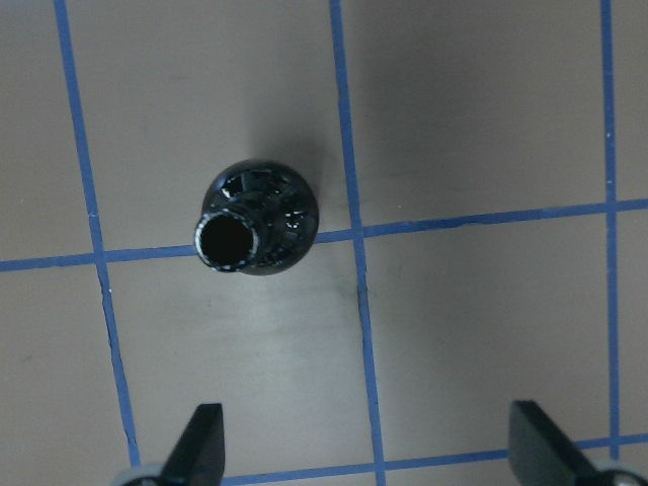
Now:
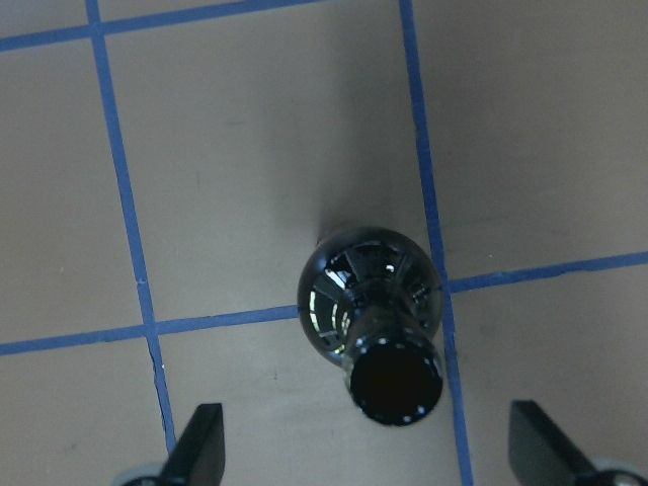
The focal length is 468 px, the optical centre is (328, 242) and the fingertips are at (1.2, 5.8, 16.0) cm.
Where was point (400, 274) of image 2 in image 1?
[281, 197]
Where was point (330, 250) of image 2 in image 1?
[230, 173]
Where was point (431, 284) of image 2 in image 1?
[311, 210]
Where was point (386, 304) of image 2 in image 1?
[254, 209]
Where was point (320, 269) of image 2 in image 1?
[218, 188]
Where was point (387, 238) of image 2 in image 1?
[280, 170]
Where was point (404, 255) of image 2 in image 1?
[290, 185]
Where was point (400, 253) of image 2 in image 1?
[288, 183]
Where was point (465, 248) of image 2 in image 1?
[378, 199]
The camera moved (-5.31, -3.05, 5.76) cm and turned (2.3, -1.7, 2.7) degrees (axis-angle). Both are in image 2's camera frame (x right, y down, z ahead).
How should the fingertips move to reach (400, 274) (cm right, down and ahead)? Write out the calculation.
In image 1: (281, 197)
Lens distortion: small
With the camera's turn undone = (281, 197) rotated by (-2.3, 1.7, -2.7) degrees = (293, 218)
Parallax in x = 293 − 400 = -107 px
Pixels from centre = 293 − 328 = -35 px
Depth = (focal length × move right − pixels from centre × move ahead) ÷ parallax = (468 × (-5.31) − (-35) × 5.76) ÷ (-107) = (-2485.08 − (-201.6)) ÷ (-107) = -2283.48 ÷ (-107) = 21.3 cm
Right of the camera = (x − centre x) × depth ÷ focal length = (400 − 328) × 21.3 ÷ 468 = 3.3 cm
Down from the camera = (y − centre y) × depth ÷ focal length = (274 − 242) × 21.3 ÷ 468 = 1.5 cm
From the fingertips = (right, down, depth) − fingertips = (3.3, 1.5, 21.3) − (1.2, 5.8, 16.0) = (2.1, -4.3, 5.3) cm
Would closing now pinch that exact spot? no
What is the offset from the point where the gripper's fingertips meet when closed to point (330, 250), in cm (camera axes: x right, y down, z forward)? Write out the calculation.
In image 1: (230, 173)
Lens distortion: small
With the camera's turn undone = (230, 173) rotated by (-2.3, 1.7, -2.7) degrees = (242, 197)
Parallax in x = 242 − 330 = -88 px
Pixels from centre = 242 − 328 = -86 px
Depth = (focal length × move right − pixels from centre × move ahead) ÷ parallax = (468 × (-5.31) − (-86) × 5.76) ÷ (-88) = (-2485.08 − (-495.36)) ÷ (-88) = -1989.72 ÷ (-88) = 22.6 cm
Right of the camera = (x − centre x) × depth ÷ focal length = (330 − 328) × 22.6 ÷ 468 = 0.1 cm
Down from the camera = (y − centre y) × depth ÷ focal length = (250 − 242) × 22.6 ÷ 468 = 0.4 cm
From the fingertips = (right, down, depth) − fingertips = (0.1, 0.4, 22.6) − (1.2, 5.8, 16.0) = (-1.1, -5.4, 6.6) cm
Would closing now pinch that exact spot? no
